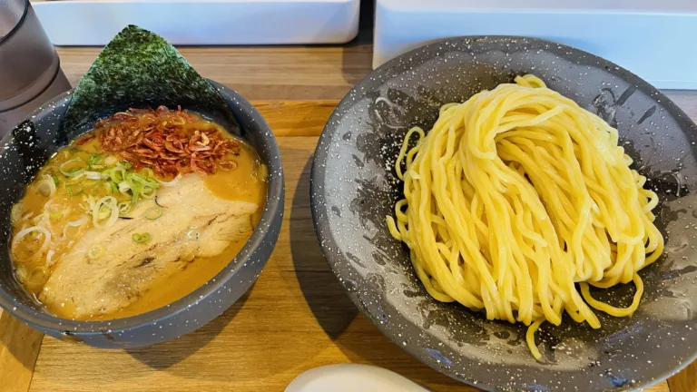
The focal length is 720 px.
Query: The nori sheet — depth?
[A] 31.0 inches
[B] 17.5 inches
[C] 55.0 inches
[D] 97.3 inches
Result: B
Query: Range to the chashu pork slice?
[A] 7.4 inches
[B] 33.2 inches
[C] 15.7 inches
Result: C
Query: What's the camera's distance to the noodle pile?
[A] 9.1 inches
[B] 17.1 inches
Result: B
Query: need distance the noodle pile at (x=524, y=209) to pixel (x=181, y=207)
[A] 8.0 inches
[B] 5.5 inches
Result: A
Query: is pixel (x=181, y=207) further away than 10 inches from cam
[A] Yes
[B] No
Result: A
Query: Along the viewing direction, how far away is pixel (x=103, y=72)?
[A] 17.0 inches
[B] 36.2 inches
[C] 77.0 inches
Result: A
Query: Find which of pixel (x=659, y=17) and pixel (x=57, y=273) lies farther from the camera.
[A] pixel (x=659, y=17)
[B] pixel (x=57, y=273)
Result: A
